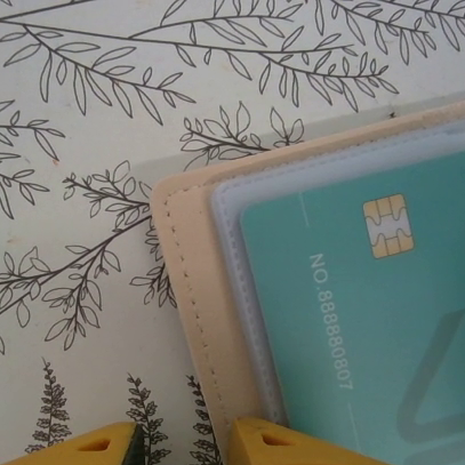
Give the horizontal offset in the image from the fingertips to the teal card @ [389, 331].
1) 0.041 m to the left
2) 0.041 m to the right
2)

